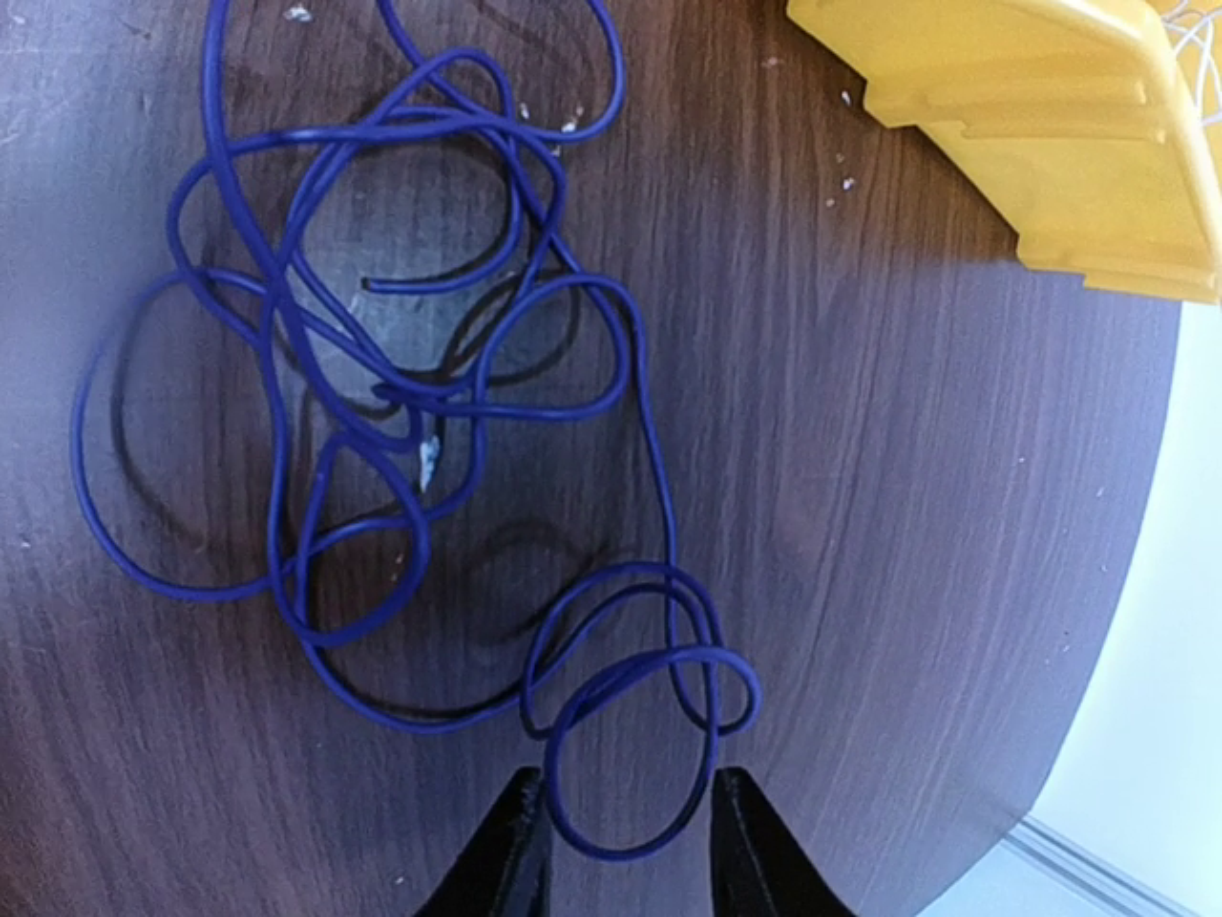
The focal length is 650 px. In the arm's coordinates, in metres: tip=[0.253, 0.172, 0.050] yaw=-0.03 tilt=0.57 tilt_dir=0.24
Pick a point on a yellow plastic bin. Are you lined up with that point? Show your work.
Yellow plastic bin: pixel (1058, 104)
Where the gripper would land: (526, 683)
Gap right in the picture ≈ 0.089 m
Gap up in the picture ≈ 0.116 m
Picture right, in the arm's axes = (cos(yaw), sin(yaw)) = (cos(-0.03), sin(-0.03)) = (1.000, -0.030)
Picture up, in the arm's axes = (-sin(yaw), cos(yaw)) = (0.030, 1.000)
Move = gap right · picture right + gap up · picture up = 0.089 · (1.000, -0.030) + 0.116 · (0.030, 1.000) = (0.092, 0.113) m
Goal = tip + move = (0.253, 0.172) + (0.092, 0.113) = (0.345, 0.285) m
Distance to move = √(0.092² + 0.113²) = 0.146 m
Lined up (within 0.02 m)? 0.146 ≥ 0.02, so no
